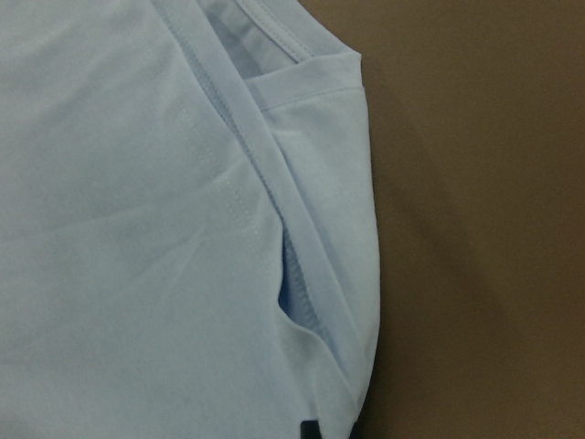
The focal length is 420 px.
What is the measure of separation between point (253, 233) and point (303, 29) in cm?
9.9

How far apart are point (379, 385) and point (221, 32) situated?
17.7 cm

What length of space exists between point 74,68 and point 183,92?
57 mm

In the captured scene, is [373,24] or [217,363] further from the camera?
[373,24]

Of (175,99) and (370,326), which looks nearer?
(370,326)

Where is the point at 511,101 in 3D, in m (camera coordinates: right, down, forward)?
(0.097, -0.052, 0.188)

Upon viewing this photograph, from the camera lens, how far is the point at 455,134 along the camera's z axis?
0.19 metres

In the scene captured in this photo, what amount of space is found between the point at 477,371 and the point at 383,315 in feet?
0.14

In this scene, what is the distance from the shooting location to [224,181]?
0.632 ft

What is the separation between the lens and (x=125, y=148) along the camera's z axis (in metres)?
0.20

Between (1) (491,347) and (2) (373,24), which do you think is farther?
(2) (373,24)

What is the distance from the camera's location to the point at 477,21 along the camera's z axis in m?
0.19

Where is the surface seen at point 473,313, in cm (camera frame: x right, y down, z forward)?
(7.6, 4.0, 17.8)

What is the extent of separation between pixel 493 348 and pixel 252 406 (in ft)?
0.33

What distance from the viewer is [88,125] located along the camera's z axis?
0.20 m

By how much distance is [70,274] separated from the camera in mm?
196

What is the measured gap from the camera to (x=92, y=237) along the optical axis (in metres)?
0.20

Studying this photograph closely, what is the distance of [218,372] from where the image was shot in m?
0.18

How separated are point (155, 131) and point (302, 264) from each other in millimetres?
93

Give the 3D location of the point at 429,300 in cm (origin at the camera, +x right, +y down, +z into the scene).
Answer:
(5.8, 3.5, 18.1)

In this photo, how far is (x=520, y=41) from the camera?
191 millimetres
